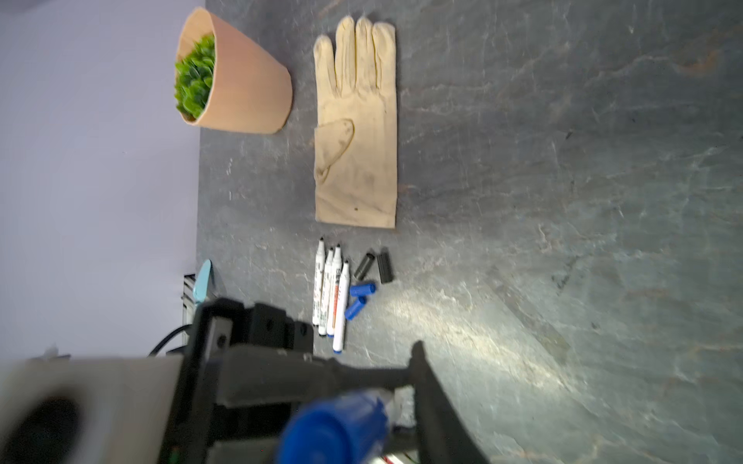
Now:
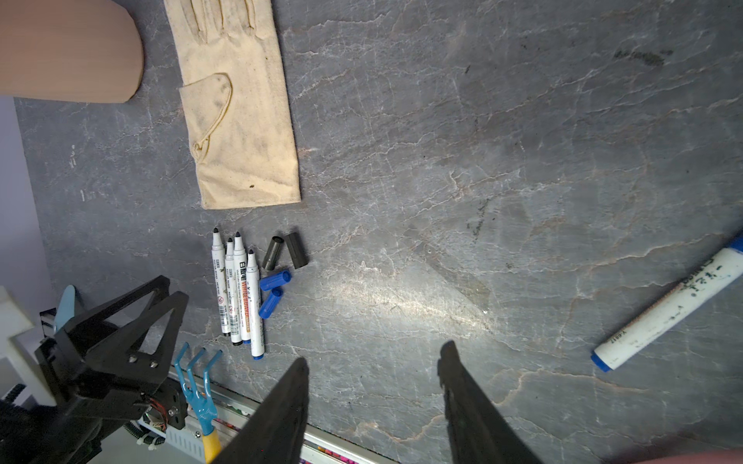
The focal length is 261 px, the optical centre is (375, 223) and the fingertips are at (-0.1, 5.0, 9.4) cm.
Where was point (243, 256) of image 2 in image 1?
[340, 264]
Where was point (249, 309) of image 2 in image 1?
[337, 308]
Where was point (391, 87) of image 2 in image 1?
[490, 143]
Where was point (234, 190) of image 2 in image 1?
[341, 210]
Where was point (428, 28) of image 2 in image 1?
[532, 97]
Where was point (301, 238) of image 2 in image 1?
[390, 258]
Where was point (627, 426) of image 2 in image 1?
out of view
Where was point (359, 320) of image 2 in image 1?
[431, 342]
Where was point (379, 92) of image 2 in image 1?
[478, 146]
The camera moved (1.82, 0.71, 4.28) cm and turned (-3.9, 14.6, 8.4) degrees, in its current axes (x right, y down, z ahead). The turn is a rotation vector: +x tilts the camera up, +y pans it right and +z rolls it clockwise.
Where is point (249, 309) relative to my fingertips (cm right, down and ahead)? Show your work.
Same point in image 1: (337, 308)
Lens distortion: small
With the camera's turn undone = (337, 308) rotated by (3.9, -14.6, -8.4) degrees = (279, 303)
Shift in x = 279 − 249 = 30 px
Pixels from centre = 279 − 375 = -96 px
Depth = (focal length × move right − pixels from centre × move ahead) ÷ shift = (261 × 1.82 − (-96) × 4.28) ÷ 30 = (475.02 − (-410.88)) ÷ 30 = 885.9 ÷ 30 = 29.5 cm
Right of the camera ≈ -14.3 cm
Down from the camera ≈ 9.1 cm
Offset = (right, down, depth) − fingertips = (-14.3, 9.1, 29.5) − (-0.1, 5.0, 9.4) = (-14.2, 4.1, 20.1) cm
Is that point where the fingertips would close? no
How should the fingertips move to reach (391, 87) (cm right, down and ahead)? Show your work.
Same point in image 1: (490, 143)
Lens distortion: small, but non-square pixels can throw off triangulation
Depth by eye ≈ 21.7 cm
Right of the camera ≈ 1.3 cm
Down from the camera ≈ -10.6 cm
Offset = (right, down, depth) − fingertips = (1.3, -10.6, 21.7) − (-0.1, 5.0, 9.4) = (1.4, -15.6, 12.3) cm
Is that point where the fingertips would close? no
